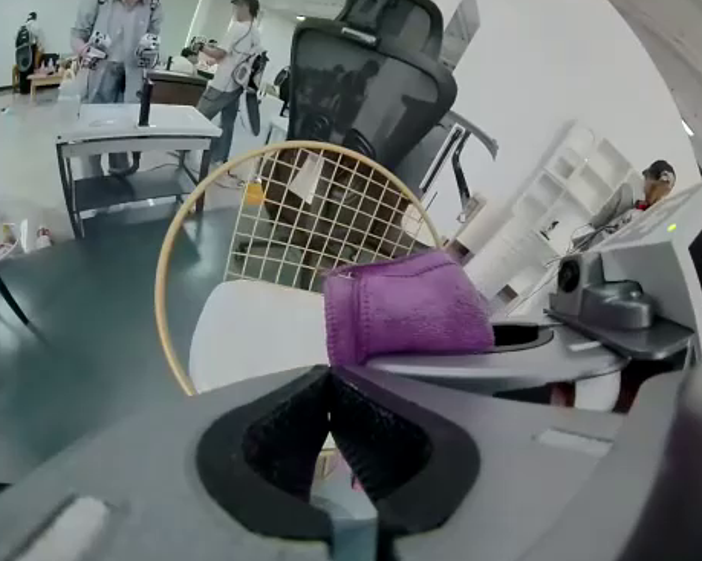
Looking through the camera, pixel column 219, row 311 is about 13.0 in away.
Looking through the camera, pixel column 500, row 390 is about 2.9 in away.
The direct distance between pixel column 373, row 311 and pixel column 500, row 390 works out to 2.5 in.
The straight-line distance between pixel column 170, row 68 and pixel column 219, row 311 is 126.3 in.
A string stretched from pixel column 335, row 55 to pixel column 173, row 87 would measure 98.8 in.
Pixel column 373, row 311 lies at roughly 4.5 in from the camera.
In this image, the depth of pixel column 335, row 55 is roughly 17.6 in.
The depth of pixel column 170, row 68 is 58.2 in.
